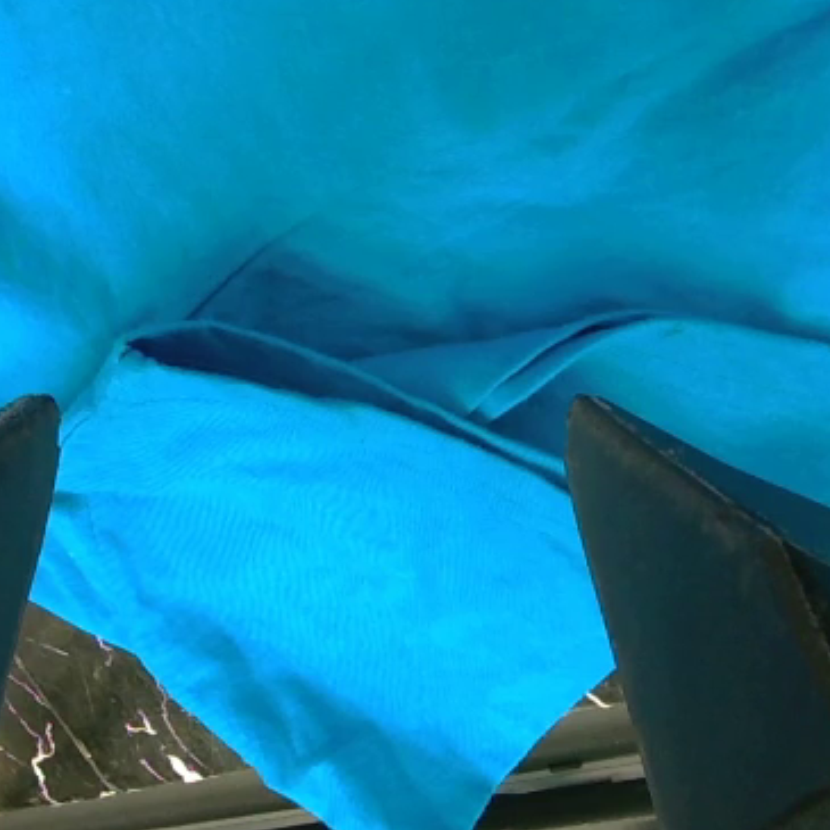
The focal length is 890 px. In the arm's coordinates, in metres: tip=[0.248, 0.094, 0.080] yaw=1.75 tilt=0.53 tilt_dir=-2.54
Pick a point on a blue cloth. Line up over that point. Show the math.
Blue cloth: at (437, 117)
Where the gripper would land: (375, 283)
Gap right in the image ~ 0.013 m
Gap up in the image ~ 0.040 m
Image right, in the arm's axes = (cos(yaw), sin(yaw)) = (cos(1.75), sin(1.75)) = (-0.178, 0.984)
Image up, in the arm's axes = (-sin(yaw), cos(yaw)) = (-0.984, -0.178)
Move = gap right * image right + gap up * image up = 0.013 * (-0.178, 0.984) + 0.040 * (-0.984, -0.178) = (-0.042, 0.006) m
New position = tip + move = (0.248, 0.094) + (-0.042, 0.006) = (0.206, 0.100) m
Distance to move = sqrt((-0.042)**2 + 0.006**2) = 0.042 m
Lined up already (within 0.02 m)? 0.042 >= 0.02, so no
